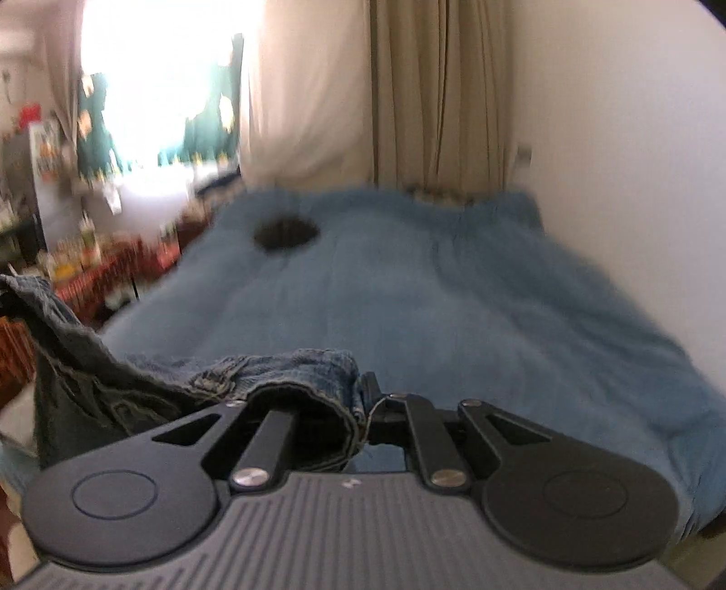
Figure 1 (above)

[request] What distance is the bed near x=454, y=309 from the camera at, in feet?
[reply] 2.7 feet
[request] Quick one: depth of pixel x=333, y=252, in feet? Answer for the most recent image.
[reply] 3.9 feet
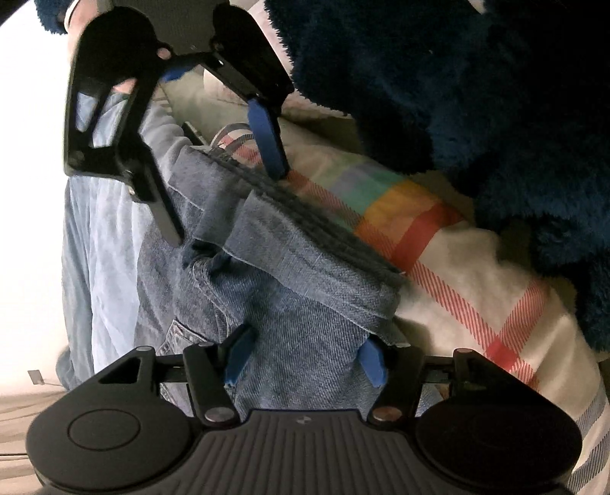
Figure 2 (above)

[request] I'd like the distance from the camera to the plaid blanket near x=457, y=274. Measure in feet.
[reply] 0.4 feet
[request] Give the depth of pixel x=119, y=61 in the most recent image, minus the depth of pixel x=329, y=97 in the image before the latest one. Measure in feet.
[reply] -4.8 feet
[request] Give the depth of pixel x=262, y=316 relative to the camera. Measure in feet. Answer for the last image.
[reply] 0.5 feet
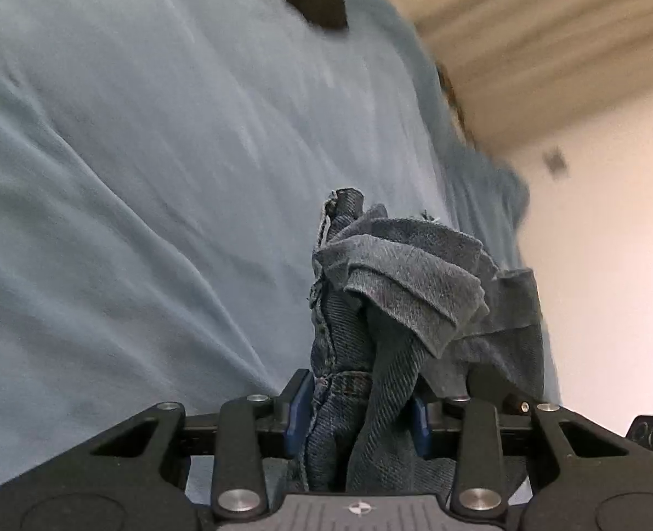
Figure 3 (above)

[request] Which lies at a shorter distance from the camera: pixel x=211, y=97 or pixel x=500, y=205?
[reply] pixel x=211, y=97
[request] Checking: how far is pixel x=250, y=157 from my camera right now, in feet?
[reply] 1.5 feet
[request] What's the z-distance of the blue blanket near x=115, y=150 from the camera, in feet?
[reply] 1.0 feet
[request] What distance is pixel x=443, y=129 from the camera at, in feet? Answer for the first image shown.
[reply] 5.0 feet
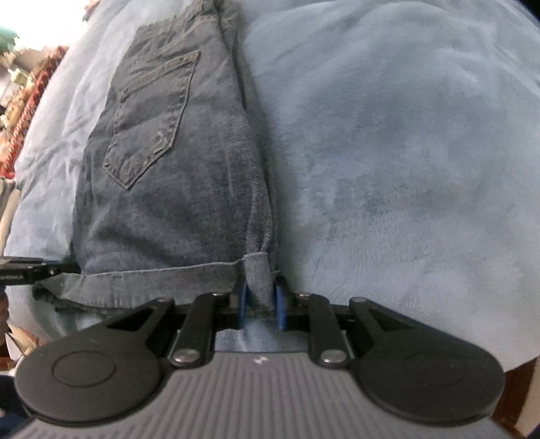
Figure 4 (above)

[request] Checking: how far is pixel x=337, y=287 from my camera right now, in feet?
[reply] 0.4 feet
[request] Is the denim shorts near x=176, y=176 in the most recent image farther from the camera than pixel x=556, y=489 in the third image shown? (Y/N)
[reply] Y
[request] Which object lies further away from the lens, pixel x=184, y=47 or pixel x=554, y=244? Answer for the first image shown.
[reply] pixel x=184, y=47
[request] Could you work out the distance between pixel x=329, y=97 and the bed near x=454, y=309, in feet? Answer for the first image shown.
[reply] 4.4 feet
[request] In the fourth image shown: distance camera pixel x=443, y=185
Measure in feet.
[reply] 0.4 feet
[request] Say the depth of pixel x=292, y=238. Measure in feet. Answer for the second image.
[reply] 0.4 feet
